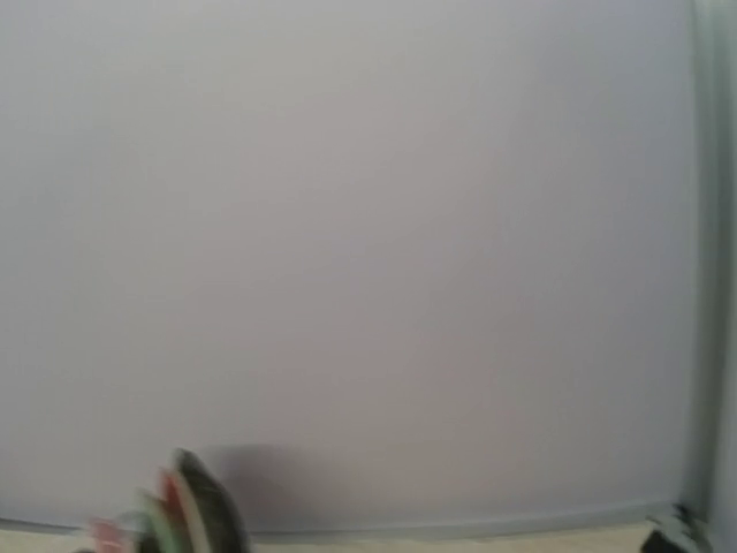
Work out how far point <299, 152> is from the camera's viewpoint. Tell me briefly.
605 millimeters or so.
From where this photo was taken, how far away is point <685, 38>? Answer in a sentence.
It's about 505 millimeters away.
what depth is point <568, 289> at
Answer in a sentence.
It's roughly 611 millimeters from the lens.
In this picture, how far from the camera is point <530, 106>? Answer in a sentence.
I'd say 554 millimeters.
